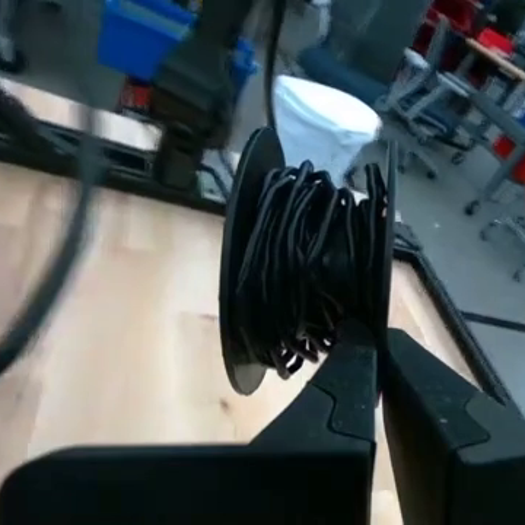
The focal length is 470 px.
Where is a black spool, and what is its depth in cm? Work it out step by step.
Position in the image: (306, 238)
Edge pixels: (222, 259), (391, 269)
Size in the image = √((391 - 222)² + (269 - 259)²) = 169 px
Physical size ≈ 4.1 cm
Depth = focal length · physical size / size in the image = 470 · 4.1 / 169 = 11.4 cm
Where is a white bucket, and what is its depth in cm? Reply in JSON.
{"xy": [328, 124], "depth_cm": 163.6}
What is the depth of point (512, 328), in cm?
248.4
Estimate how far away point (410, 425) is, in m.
0.07
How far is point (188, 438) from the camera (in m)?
0.34
